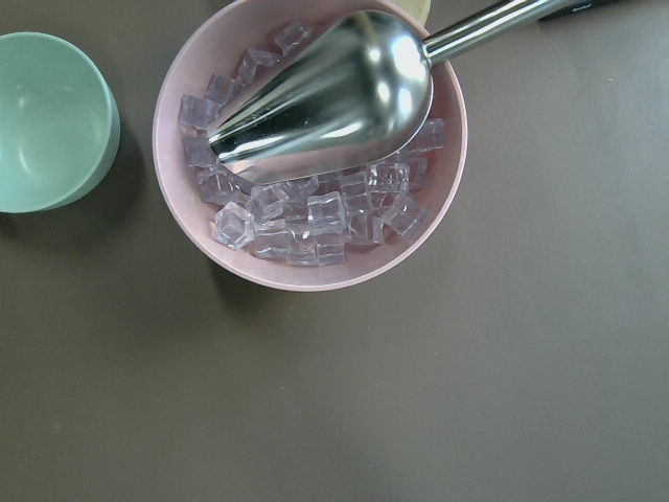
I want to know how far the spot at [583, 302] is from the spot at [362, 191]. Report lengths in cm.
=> 20.5
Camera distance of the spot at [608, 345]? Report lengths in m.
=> 0.387
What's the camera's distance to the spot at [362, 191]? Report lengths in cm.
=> 34.4
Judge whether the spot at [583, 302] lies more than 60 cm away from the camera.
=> no
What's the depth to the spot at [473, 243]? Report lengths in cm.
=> 39.5
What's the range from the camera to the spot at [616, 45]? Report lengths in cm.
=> 40.1
